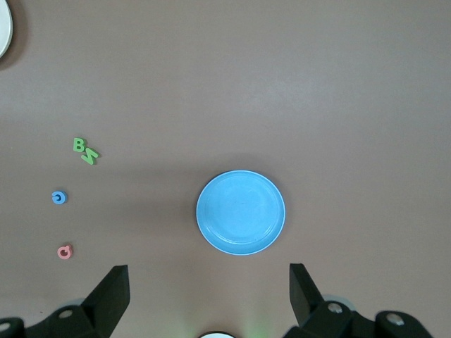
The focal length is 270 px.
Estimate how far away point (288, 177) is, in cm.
61.3
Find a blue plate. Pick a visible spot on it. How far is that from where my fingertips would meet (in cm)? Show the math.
Where the fingertips would meet: at (209, 269), depth ≈ 16.4 cm
Blue plate: at (240, 213), depth ≈ 62.8 cm
Ahead = object depth − fingertip depth = 62.8 − 16.4 = 46.4 cm
Right of the fingertips ≈ 4.2 cm
Down from the fingertips ≈ 3.9 cm
Straight-line distance = √(ahead² + right² + down²) = √(46.4² + 4.2² + 3.9²) = 46.8 cm
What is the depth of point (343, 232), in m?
0.629
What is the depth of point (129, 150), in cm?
61.7
